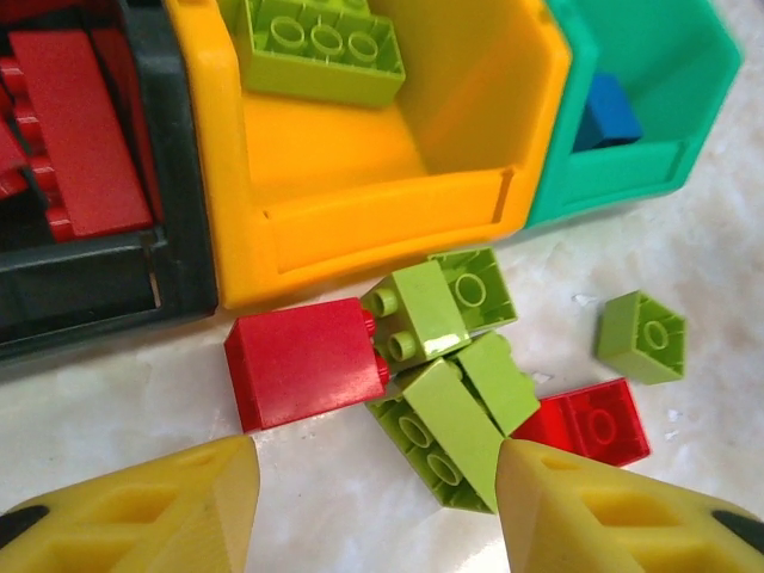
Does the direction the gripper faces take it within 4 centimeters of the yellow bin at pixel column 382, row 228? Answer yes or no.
Yes.

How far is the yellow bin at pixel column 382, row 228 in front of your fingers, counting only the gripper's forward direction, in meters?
0.072 meters.

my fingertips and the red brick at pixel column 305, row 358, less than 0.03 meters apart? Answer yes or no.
No.

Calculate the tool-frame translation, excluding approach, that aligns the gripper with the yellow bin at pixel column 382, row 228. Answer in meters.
0.001 meters right and 0.024 meters up.

